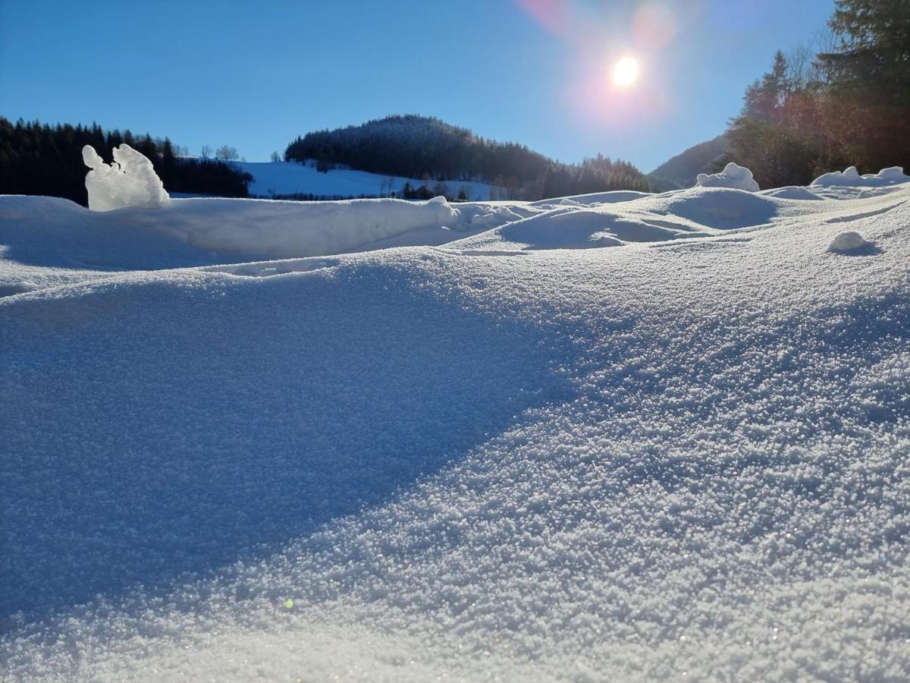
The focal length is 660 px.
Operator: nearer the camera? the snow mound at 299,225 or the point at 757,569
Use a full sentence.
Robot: For the snow mound at 299,225 versus the point at 757,569, closer to the camera is the point at 757,569.
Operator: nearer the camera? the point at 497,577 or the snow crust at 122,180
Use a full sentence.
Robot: For the point at 497,577 versus the snow crust at 122,180, closer to the camera is the point at 497,577.
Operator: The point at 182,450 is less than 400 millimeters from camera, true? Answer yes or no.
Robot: no
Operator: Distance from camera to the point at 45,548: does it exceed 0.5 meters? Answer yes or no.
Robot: yes
